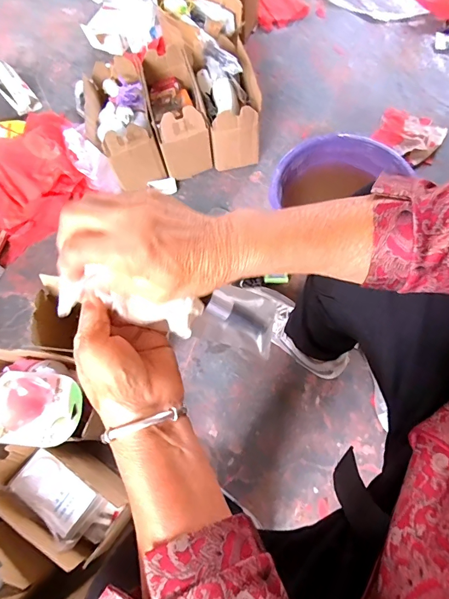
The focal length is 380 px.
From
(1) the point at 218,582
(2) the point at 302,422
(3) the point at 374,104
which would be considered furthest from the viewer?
(3) the point at 374,104

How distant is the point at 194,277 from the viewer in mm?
254

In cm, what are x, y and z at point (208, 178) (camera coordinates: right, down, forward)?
(-3.8, -29.3, 91.2)

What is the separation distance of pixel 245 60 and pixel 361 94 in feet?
1.241

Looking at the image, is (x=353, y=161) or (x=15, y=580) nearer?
(x=15, y=580)

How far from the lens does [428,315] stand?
32.9cm

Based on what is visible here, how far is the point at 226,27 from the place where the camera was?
868mm

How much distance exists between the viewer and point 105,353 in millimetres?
251

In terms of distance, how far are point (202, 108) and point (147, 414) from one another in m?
0.721

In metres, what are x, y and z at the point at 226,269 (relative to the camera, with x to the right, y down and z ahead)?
(0.002, -0.021, 0.263)

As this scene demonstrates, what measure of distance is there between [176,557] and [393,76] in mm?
1180

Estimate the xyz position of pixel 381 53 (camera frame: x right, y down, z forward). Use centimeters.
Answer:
(42.4, -66.3, 101.2)

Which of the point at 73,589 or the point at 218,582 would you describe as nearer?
the point at 218,582

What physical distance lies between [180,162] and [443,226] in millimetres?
704

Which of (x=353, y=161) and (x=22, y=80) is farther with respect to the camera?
(x=22, y=80)

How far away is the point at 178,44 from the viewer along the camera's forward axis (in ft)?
2.866

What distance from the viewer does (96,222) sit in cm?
24.0

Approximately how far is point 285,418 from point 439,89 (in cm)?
93.3

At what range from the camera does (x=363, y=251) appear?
27.1cm

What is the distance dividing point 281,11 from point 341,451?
1183mm

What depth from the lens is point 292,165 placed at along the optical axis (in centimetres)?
79.9

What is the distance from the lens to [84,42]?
109.9 centimetres

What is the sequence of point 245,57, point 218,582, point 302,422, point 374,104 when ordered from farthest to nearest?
point 374,104
point 245,57
point 302,422
point 218,582
